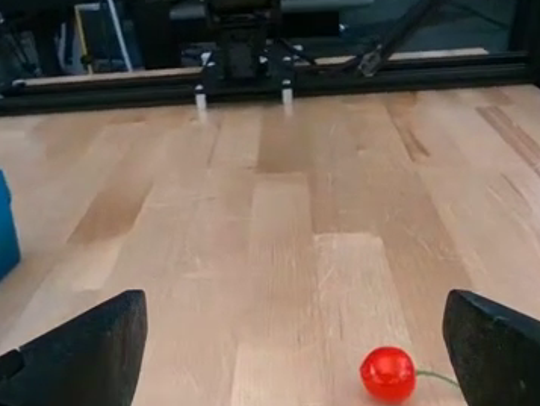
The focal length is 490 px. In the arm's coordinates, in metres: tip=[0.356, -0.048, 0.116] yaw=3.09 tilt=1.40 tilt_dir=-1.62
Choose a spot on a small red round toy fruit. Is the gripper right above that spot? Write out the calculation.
Small red round toy fruit: at (389, 374)
Where the gripper would land: below the image
Error right in the image: about 0.050 m
Error up in the image: about 0.076 m
Image right, in the arm's axes = (cos(yaw), sin(yaw)) = (cos(3.09), sin(3.09)) = (-0.999, 0.052)
Image up, in the arm's axes = (-sin(yaw), cos(yaw)) = (-0.052, -0.999)
Move = error right * image right + error up * image up = 0.050 * (-0.999, 0.052) + 0.076 * (-0.052, -0.999) = (-0.054, -0.073) m
Target = tip + move = (0.356, -0.048) + (-0.054, -0.073) = (0.302, -0.121) m
Length of the move = sqrt((-0.054)^2 + (-0.073)^2) = 0.091 m
Lined up (within 0.02 m)? 0.091 >= 0.02, so no
